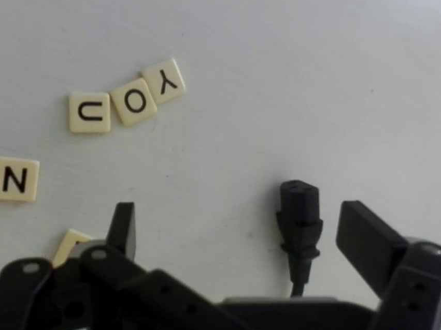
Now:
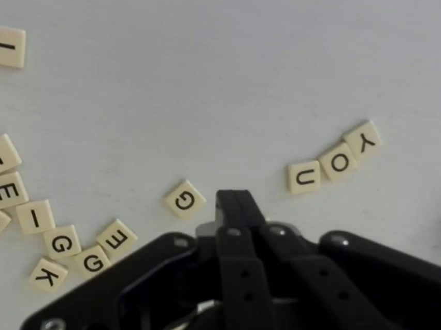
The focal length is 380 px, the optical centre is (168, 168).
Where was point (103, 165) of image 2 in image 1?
out of view
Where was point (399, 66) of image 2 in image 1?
[201, 4]
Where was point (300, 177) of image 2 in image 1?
[83, 110]
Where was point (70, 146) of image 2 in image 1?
out of view
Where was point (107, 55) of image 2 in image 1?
out of view
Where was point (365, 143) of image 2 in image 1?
[165, 83]
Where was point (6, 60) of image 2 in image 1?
out of view
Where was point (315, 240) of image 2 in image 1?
[105, 207]
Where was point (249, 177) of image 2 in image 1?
[12, 97]
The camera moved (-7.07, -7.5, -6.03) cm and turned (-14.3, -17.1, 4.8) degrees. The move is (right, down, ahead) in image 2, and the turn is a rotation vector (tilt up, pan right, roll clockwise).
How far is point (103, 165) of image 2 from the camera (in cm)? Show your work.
Match in image 1: out of view, so can't triangulate
Estimated depth ≈ 21.6 cm
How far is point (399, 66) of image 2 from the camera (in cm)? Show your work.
Match in image 1: (201, 4)
Lens distortion: small
Without the rotation = (201, 4) rotated by (14.3, 17.1, -4.8) degrees = (316, -153)
Shift in y = -153 − 66 = -219 px
Pixels from centre = -153 − 168 = -321 px
Depth = (focal length × move down − pixels from centre × move ahead) ÷ shift = (380 × (-7.5) − (-321) × (-6.03)) ÷ (-219) = (-2850 − 1935.63) ÷ (-219) = -4785.63 ÷ (-219) = 21.9 cm
